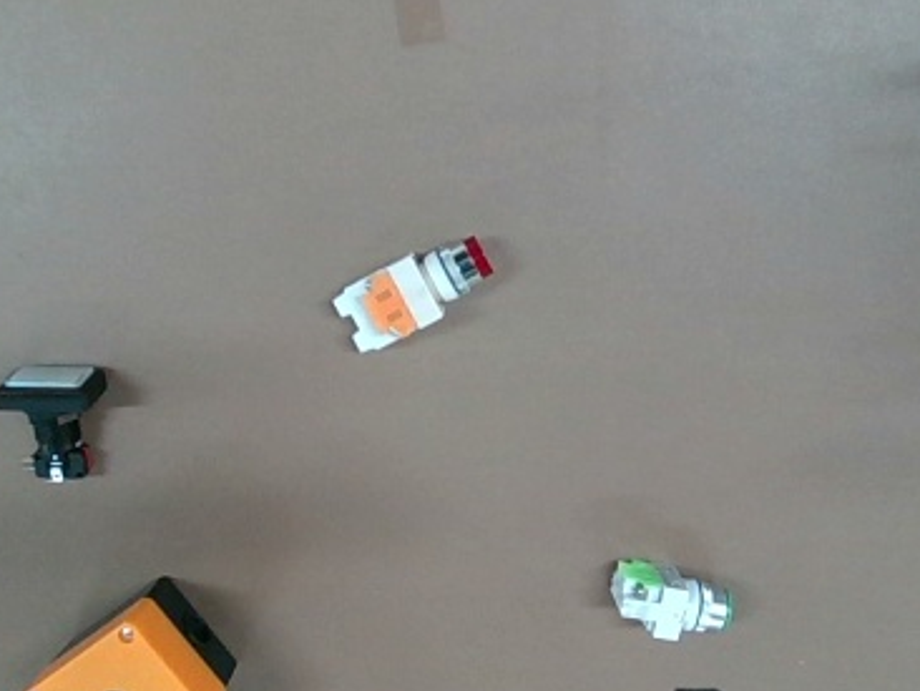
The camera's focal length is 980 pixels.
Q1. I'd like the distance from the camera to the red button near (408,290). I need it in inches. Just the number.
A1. 19.8

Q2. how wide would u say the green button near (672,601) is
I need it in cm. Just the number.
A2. 3.8

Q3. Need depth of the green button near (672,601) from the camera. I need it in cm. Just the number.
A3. 52.4

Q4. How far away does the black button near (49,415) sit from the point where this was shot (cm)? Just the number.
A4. 51.3

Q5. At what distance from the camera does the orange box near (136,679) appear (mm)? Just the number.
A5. 506

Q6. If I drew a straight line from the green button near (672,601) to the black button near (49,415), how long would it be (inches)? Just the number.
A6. 13.7

